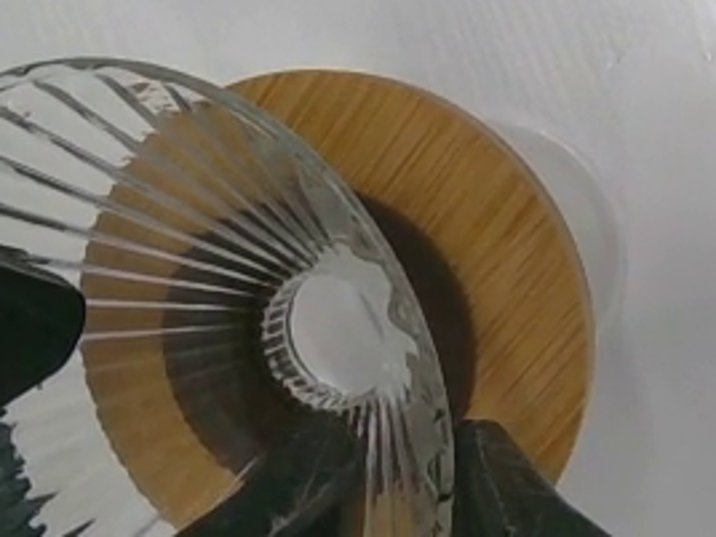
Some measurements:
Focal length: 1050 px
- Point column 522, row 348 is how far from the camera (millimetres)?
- 180 mm.
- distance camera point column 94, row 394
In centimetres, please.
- 20.4 cm.
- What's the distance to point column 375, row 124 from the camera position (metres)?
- 0.181 m.
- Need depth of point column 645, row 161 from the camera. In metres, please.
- 0.307 m.
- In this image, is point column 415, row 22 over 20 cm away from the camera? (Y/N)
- Y.
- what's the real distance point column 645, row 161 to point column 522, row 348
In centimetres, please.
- 14.7 cm.
